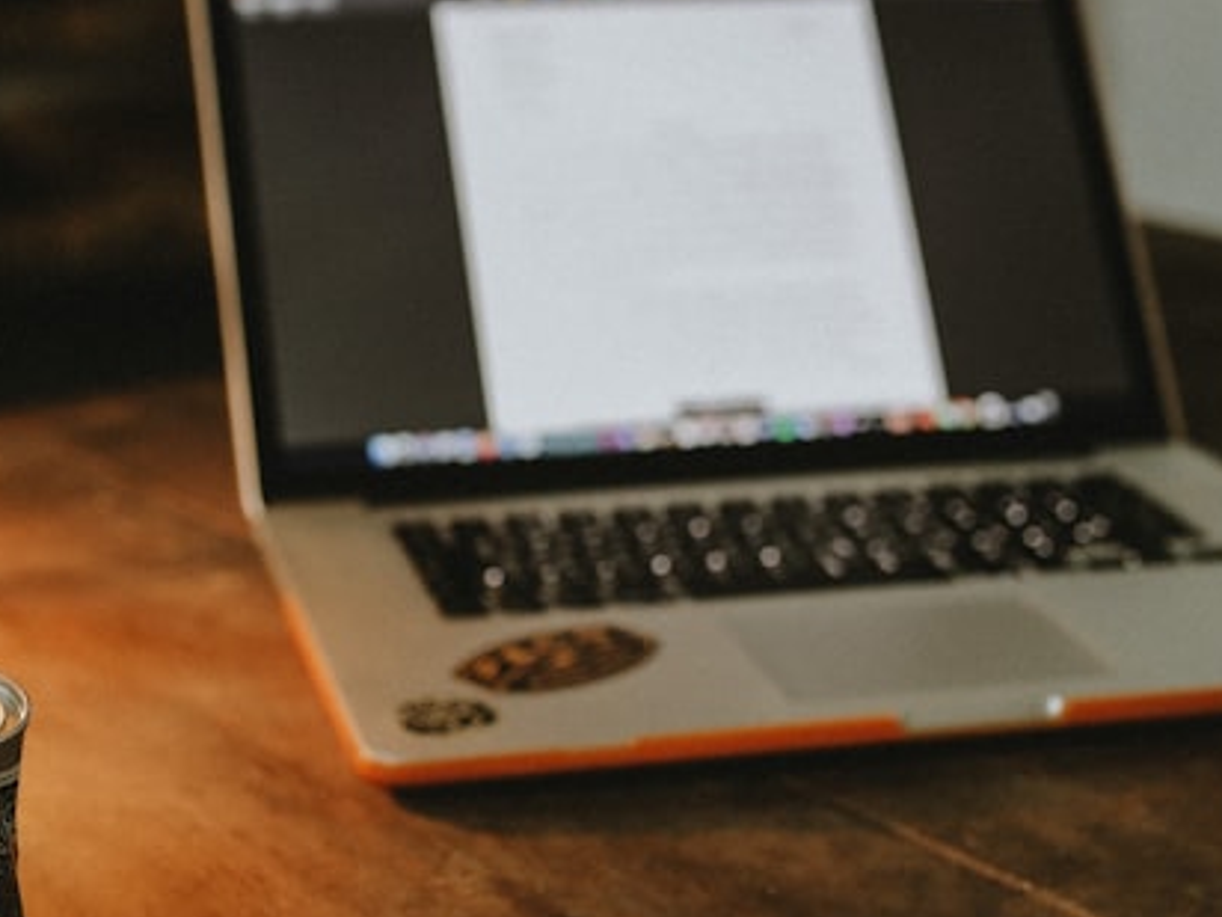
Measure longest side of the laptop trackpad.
Looks like 0.102 meters.
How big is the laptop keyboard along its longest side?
I'd say 0.243 meters.
